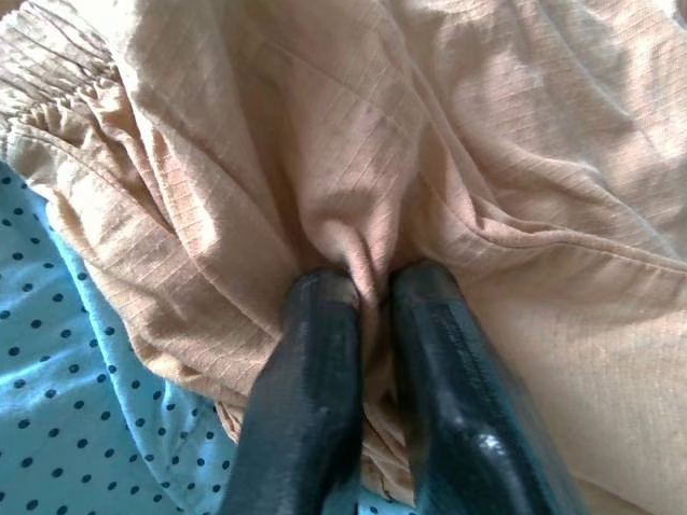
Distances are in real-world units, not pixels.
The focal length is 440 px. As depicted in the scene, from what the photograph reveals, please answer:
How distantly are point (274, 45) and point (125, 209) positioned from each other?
0.139ft

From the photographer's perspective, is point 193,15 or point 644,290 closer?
point 193,15

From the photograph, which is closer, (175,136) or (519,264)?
(175,136)

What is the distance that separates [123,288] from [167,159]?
28mm

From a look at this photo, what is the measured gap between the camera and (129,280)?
0.084 m

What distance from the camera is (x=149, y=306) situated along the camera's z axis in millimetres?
85

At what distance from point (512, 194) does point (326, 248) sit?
0.048 m

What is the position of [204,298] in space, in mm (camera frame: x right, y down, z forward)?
(-28, 8, 87)

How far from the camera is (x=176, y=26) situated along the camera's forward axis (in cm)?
6.6

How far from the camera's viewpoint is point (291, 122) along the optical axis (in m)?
0.084

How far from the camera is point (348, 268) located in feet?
0.278

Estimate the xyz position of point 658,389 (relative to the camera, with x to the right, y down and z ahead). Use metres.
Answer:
(0.070, 0.030, 0.097)

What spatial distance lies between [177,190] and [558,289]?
0.275ft

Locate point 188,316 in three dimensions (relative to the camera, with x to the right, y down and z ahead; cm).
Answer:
(-3.1, 1.2, 8.8)

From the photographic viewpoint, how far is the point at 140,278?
8.4 centimetres

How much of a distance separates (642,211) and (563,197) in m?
0.023

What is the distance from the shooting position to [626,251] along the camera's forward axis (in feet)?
0.320

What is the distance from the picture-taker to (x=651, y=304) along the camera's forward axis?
0.327ft

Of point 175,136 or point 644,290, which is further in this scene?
point 644,290

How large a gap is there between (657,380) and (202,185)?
0.105 metres

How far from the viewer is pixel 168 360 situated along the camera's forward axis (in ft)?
0.314
